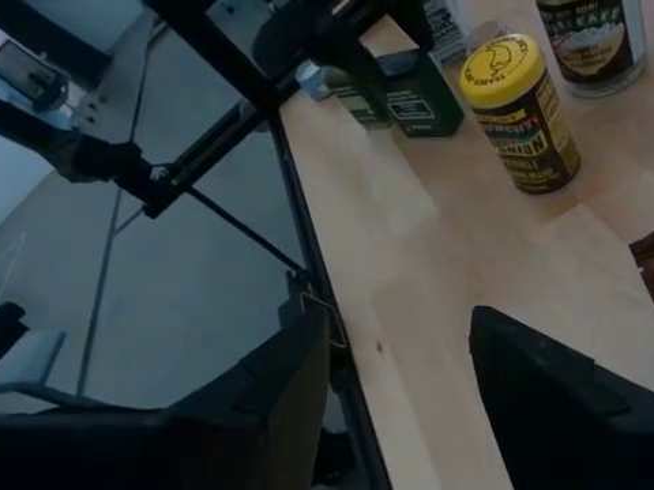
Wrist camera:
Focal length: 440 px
Q1. How far from the camera would you say point (85, 222) is?
(A) 381 cm
(B) 768 cm
A1. A

Q2. Can you tell how far point (562, 139) is from the camera?
(A) 47 cm
(B) 28 cm
A2. B

Q3. What's the distance to point (435, 287) from the camera position?
(A) 34 cm
(B) 5 cm
(C) 9 cm
(D) 17 cm
A3. A

Q4. Tell me which of point (305, 227) and point (175, 22) sits nearer to the lens.
(A) point (305, 227)
(B) point (175, 22)
A4. A

